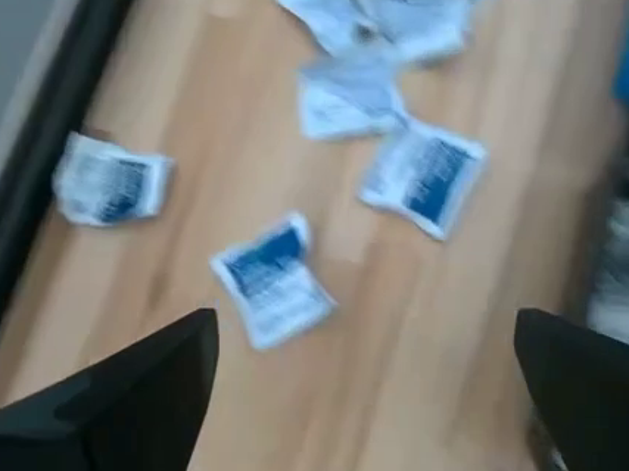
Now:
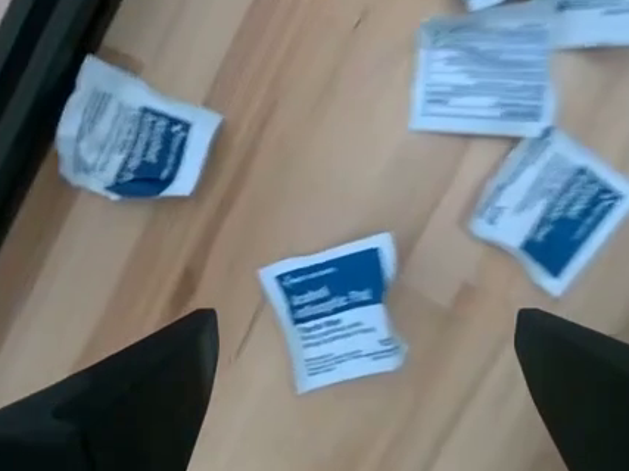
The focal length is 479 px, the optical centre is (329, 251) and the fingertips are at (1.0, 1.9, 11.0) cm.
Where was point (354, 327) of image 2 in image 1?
[289, 291]
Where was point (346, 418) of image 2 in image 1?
[298, 368]
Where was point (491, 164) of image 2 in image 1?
[369, 152]
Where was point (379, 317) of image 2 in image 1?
[304, 276]
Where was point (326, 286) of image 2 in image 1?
[262, 262]
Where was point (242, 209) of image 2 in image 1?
[194, 218]
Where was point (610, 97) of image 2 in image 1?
[446, 91]
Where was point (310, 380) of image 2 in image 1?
[263, 339]
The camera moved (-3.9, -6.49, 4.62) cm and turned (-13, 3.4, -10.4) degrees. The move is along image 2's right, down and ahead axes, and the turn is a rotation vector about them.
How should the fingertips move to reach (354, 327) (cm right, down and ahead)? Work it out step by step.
Match in image 1: (289, 291)
Lens distortion: small
Without the rotation = (289, 291) rotated by (13, -3.4, 10.4) degrees = (263, 172)
Parallax in y = 172 - 327 = -155 px
Pixels from centre = 172 - 251 = -79 px
Depth = (focal length * move down - pixels from centre * move ahead) / parallax = (479 * (-6.49) - (-79) * 4.62) / (-155) = (-3108.71 - (-364.98)) / (-155) = -2743.73 / (-155) = 17.7 cm
Right of the camera = (x - centre x) * depth / focal length = (354 - 329) * 17.7 / 479 = 0.9 cm
Down from the camera = (y - centre y) * depth / focal length = (327 - 251) * 17.7 / 479 = 2.8 cm
Offset = (right, down, depth) - fingertips = (0.9, 2.8, 17.7) - (1.0, 1.9, 11.0) = (-0.1, 0.9, 6.7) cm
Would closing now pinch that exact spot? no
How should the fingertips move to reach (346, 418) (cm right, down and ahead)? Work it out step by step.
Match in image 1: (298, 368)
Lens distortion: small
Without the rotation = (298, 368) rotated by (13, -3.4, 10.4) degrees = (260, 248)
Parallax in y = 248 - 418 = -170 px
Pixels from centre = 248 - 251 = -3 px
Depth = (focal length * move down - pixels from centre * move ahead) / parallax = (479 * (-6.49) - (-3) * 4.62) / (-170) = (-3108.71 - (-13.86)) / (-170) = -3094.85 / (-170) = 18.2 cm
Right of the camera = (x - centre x) * depth / focal length = (346 - 329) * 18.2 / 479 = 0.6 cm
Down from the camera = (y - centre y) * depth / focal length = (418 - 251) * 18.2 / 479 = 6.3 cm
Offset = (right, down, depth) - fingertips = (0.6, 6.3, 18.2) - (1.0, 1.9, 11.0) = (-0.4, 4.4, 7.2) cm
Would closing now pinch that exact spot? no
